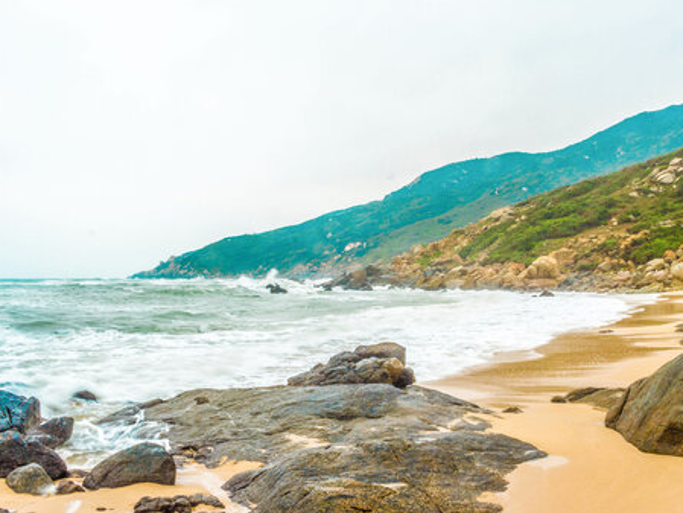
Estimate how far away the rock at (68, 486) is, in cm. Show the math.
Opposite edges: (54, 492), (84, 488)
True size ≈ 30.1 cm
Size in the image = √((84 − 54)² + (492 − 488)²) = 30 px
Focal length ≈ 440 px
Depth = focal length × true size ÷ size in the image = 440 × 30.1 ÷ 30 = 441.5 cm
